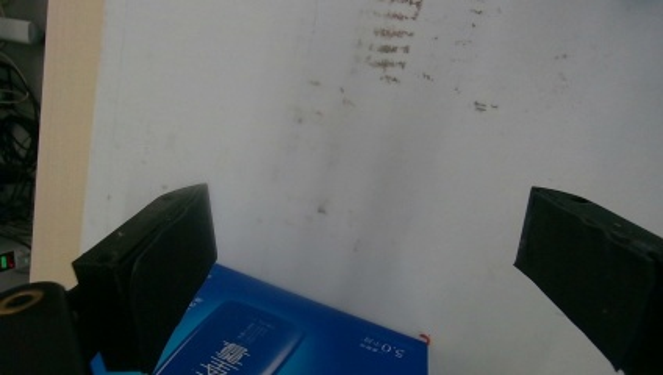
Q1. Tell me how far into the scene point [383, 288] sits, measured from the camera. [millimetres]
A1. 278 mm.

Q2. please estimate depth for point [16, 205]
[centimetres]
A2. 122.9 cm.

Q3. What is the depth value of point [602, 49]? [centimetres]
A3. 22.0 cm.

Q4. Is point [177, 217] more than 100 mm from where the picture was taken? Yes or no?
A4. No.

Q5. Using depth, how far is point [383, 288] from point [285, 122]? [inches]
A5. 6.2 in.

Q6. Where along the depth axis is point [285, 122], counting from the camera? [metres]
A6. 0.280 m.

